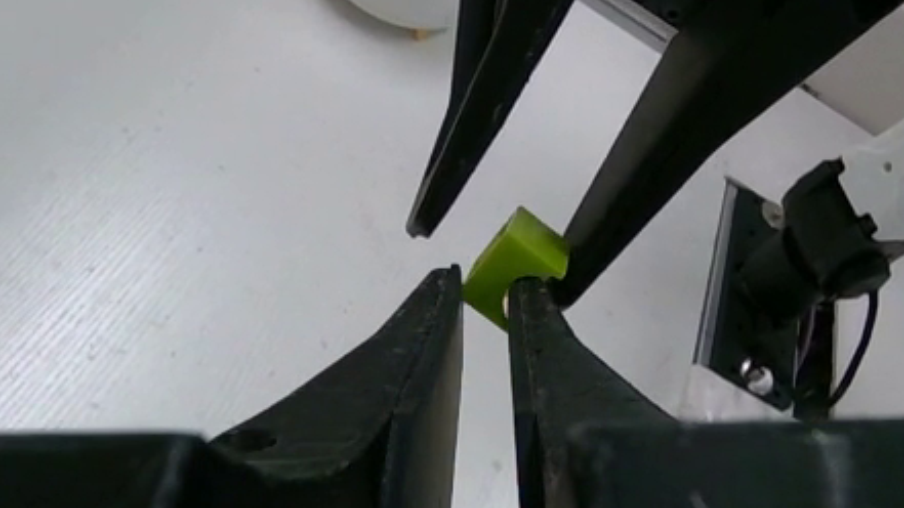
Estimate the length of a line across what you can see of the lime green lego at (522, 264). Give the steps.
Physical span ≈ 2.0 cm
Endpoints: (483, 314), (550, 230)
Apparent span = √((550 − 483)² + (314 − 230)²) = 107 px
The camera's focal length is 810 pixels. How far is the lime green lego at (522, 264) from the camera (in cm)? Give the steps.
Distance = focal length × physical span / apparent span = 810 × 2.0 / 107 = 15.1 cm
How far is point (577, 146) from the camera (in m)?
0.66
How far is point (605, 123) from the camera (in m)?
0.69
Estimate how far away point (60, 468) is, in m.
0.03
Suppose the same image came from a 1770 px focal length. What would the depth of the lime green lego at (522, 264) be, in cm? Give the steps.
Distance = focal length × physical span / apparent span = 1770 × 2.0 / 107 = 33.1 cm
